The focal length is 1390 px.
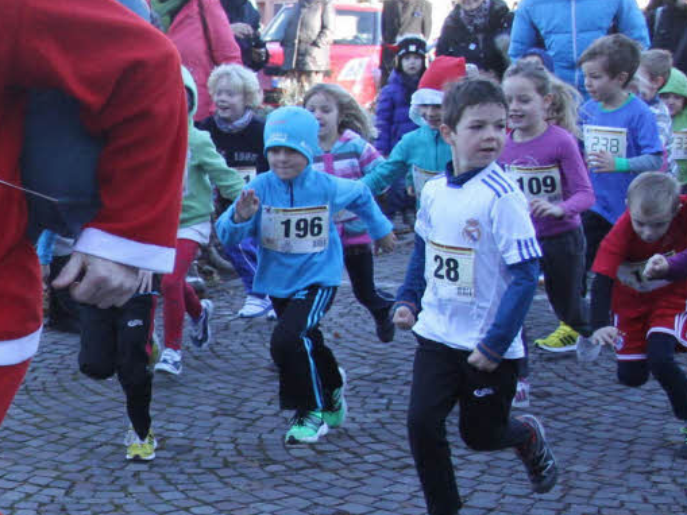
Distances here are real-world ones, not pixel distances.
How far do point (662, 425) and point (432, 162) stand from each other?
7.01 feet

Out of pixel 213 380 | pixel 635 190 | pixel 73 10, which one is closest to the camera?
pixel 73 10

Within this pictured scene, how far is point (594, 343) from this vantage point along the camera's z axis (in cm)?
661

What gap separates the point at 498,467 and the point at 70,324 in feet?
11.0

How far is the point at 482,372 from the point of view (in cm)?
491

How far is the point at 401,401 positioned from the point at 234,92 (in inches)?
84.9

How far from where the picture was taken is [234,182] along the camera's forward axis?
6.91m

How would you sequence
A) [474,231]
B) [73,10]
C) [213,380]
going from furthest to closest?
[213,380] > [474,231] > [73,10]

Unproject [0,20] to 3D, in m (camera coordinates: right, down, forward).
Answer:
(-0.71, -0.49, 2.89)

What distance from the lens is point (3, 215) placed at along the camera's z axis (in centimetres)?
297

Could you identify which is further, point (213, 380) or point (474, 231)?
point (213, 380)

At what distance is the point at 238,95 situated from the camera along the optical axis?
26.5 feet

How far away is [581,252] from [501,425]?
247cm

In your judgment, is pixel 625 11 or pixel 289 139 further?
pixel 625 11

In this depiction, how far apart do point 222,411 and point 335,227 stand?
109 cm

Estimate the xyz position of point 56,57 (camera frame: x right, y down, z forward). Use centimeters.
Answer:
(-60, -42, 290)

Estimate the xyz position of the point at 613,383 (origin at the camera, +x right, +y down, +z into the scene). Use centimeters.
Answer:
(146, 68, 754)

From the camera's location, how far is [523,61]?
24.7 ft

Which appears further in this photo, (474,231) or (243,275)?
(243,275)

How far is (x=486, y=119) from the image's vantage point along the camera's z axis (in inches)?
198

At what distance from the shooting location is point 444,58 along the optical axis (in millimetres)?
8334

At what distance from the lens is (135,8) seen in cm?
328

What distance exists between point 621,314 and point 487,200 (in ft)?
5.89
